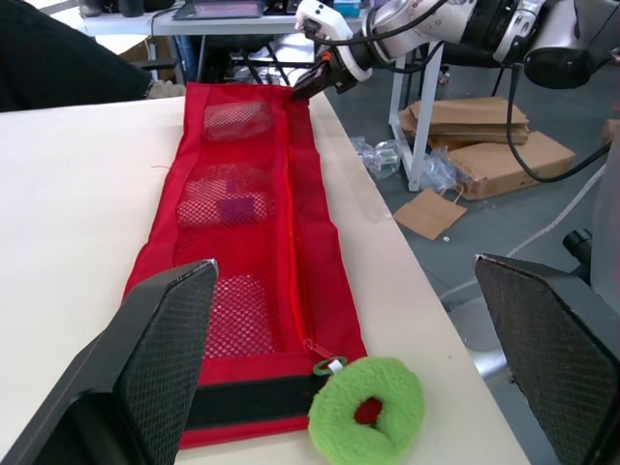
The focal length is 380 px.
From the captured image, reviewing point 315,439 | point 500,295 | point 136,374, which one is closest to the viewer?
point 136,374

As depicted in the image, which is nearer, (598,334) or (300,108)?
(598,334)

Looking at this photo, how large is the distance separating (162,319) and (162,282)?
0.012 metres

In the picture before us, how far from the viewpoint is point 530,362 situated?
7.9cm

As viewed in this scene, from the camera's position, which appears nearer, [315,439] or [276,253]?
[315,439]

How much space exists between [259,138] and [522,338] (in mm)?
423

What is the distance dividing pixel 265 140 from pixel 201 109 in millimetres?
110

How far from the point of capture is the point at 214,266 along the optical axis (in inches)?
4.05

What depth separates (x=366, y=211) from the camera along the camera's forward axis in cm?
37.3

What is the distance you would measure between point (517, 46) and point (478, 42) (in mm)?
36

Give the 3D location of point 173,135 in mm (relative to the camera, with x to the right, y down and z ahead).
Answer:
(-181, -127, 500)

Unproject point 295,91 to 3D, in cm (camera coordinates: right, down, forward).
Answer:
(-2.3, -18.9, 51.6)

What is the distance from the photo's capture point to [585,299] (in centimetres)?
6.9

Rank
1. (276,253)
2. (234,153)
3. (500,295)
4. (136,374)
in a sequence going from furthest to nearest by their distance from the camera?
(234,153), (276,253), (500,295), (136,374)

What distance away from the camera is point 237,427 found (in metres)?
0.222

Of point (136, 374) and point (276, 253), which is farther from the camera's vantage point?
point (276, 253)

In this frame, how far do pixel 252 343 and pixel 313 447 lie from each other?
7.6cm

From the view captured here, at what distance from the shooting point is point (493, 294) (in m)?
0.097

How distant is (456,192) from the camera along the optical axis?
1.545 meters

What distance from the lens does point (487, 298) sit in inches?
3.95

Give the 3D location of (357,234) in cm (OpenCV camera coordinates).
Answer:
(4.0, 0.2, 34.9)

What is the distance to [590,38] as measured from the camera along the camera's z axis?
308mm

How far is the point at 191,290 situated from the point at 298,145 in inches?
15.26
